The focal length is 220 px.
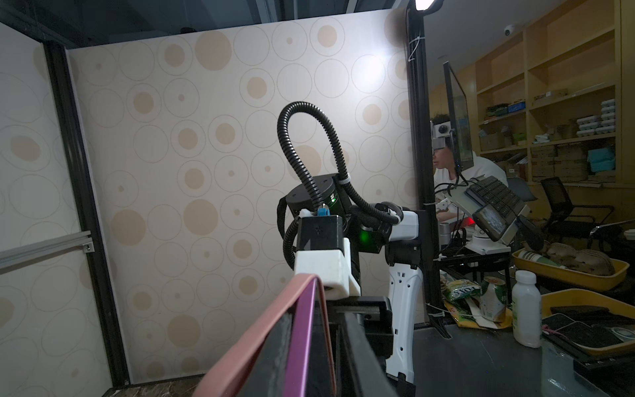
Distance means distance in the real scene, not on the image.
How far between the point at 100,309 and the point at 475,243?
5.168 feet

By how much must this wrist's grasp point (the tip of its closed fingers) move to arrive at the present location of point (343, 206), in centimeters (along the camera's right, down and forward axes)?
(3.6, -4.2, 18.2)

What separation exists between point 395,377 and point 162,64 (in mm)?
932

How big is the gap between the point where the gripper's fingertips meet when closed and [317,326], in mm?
6

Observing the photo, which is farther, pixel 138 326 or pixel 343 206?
pixel 138 326

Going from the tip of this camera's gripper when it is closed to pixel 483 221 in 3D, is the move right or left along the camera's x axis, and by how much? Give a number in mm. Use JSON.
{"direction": "right", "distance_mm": 434}

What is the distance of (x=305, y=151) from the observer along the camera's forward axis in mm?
691

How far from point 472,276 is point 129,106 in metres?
1.509

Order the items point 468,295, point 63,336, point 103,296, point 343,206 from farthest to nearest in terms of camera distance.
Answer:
1. point 468,295
2. point 103,296
3. point 63,336
4. point 343,206

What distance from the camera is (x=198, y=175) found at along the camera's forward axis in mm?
682

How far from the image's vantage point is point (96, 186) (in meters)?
0.677

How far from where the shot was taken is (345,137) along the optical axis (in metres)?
0.685

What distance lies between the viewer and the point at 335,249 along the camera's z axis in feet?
0.458

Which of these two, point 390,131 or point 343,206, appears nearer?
point 343,206

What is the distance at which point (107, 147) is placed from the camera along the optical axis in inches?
26.45

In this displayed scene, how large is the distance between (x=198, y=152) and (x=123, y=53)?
1.134 feet

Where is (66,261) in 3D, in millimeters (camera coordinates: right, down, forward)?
(-678, 160, 607)

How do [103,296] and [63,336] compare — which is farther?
[103,296]

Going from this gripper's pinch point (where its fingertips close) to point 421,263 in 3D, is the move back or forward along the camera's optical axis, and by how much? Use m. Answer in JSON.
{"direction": "forward", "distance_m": 0.374}

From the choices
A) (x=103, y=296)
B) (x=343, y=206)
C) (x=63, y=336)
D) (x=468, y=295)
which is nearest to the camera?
(x=343, y=206)

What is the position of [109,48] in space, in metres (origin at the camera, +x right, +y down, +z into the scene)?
(-0.608, -0.417, 0.657)

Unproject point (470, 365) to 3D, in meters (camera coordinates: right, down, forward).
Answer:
(0.398, 0.396, 0.565)

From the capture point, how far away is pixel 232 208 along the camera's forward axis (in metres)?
0.692

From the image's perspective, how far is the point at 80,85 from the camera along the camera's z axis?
2.169ft

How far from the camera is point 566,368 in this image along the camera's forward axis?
1.723 feet

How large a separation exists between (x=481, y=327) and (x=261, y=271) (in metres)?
0.693

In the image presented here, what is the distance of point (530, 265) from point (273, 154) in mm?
1347
